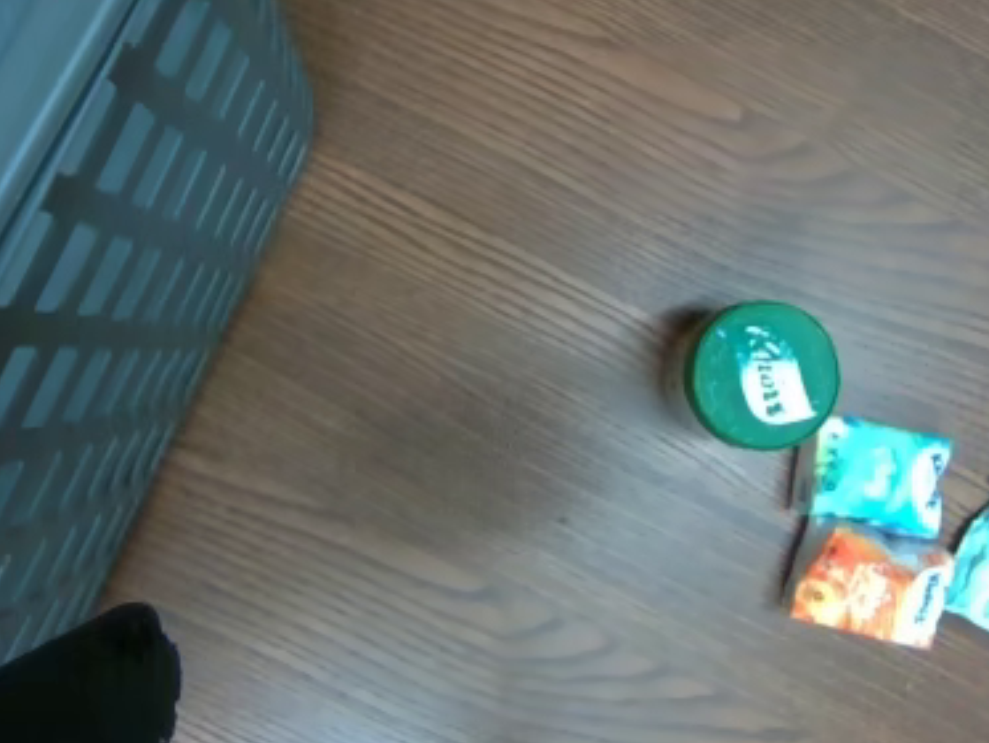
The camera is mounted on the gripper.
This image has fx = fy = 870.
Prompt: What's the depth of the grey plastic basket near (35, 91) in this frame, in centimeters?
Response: 16.4

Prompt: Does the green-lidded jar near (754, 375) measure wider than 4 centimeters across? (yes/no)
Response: Yes

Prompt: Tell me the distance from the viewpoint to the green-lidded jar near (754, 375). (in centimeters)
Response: 36.9

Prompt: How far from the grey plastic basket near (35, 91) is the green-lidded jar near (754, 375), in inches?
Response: 10.8

